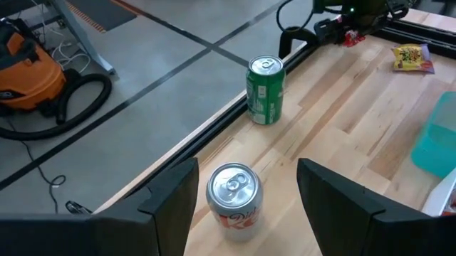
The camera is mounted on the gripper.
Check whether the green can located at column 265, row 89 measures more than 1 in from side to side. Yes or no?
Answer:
yes
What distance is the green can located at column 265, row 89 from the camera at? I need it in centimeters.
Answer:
The green can located at column 265, row 89 is at a depth of 37.1 cm.
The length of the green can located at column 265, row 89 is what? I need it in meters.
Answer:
Measured along its longest side, the green can located at column 265, row 89 is about 0.126 m.
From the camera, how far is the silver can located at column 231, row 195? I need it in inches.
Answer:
The distance between the lens and the silver can located at column 231, row 195 is 9.5 in.
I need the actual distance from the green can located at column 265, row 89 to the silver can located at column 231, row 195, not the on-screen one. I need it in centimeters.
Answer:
From the green can located at column 265, row 89 to the silver can located at column 231, row 195 it is 19.4 cm.
